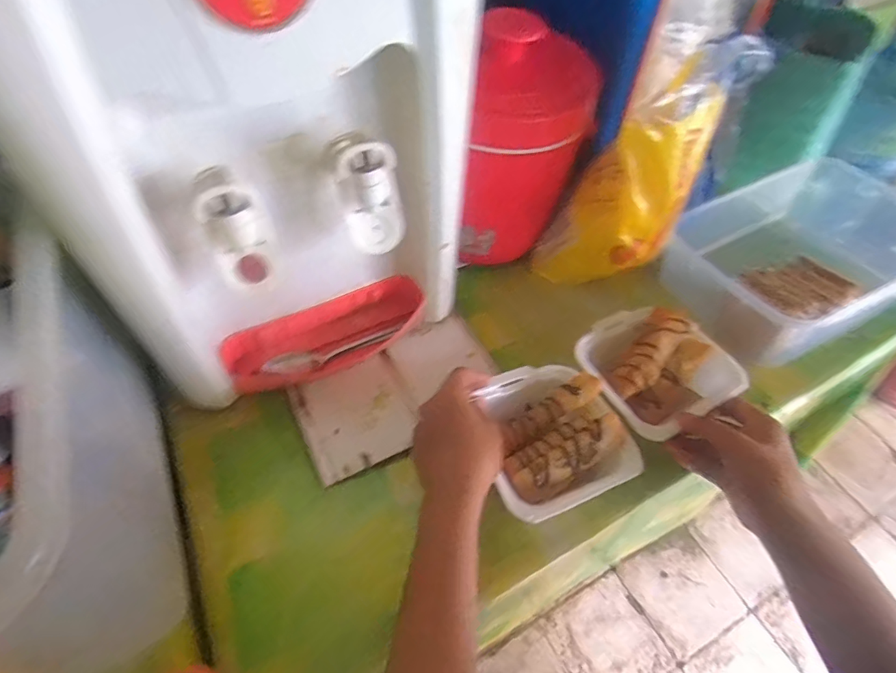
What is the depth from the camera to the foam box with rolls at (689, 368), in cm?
50.0
